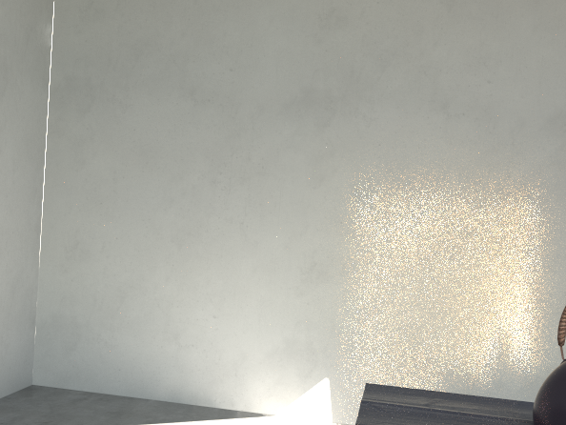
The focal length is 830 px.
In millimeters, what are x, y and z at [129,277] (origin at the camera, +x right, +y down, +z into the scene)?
(-836, 353, 4447)

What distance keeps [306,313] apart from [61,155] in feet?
5.16

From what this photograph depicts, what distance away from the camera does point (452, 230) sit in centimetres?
421

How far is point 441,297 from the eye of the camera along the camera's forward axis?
4206mm

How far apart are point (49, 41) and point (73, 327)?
61.2 inches

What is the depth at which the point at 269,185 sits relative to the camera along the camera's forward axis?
171 inches

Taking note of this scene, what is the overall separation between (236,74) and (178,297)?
122 cm

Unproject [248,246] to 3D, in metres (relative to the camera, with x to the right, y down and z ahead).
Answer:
(-0.19, 0.18, 4.36)

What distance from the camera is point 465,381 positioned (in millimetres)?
4184

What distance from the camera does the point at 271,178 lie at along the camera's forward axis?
4340 millimetres

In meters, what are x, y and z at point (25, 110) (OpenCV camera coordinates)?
(-1.32, -0.53, 4.25)

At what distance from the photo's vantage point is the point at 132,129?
4454 millimetres

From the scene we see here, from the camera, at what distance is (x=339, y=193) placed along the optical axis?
169 inches

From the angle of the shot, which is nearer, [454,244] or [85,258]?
[454,244]

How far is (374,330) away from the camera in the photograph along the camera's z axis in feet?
14.0

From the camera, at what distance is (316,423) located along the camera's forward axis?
4228mm

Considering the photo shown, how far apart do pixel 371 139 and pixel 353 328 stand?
0.97 m

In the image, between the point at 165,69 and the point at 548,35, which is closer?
the point at 548,35

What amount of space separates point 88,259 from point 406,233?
171 cm

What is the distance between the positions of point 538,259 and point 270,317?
4.50ft

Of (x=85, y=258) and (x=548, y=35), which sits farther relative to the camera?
(x=85, y=258)
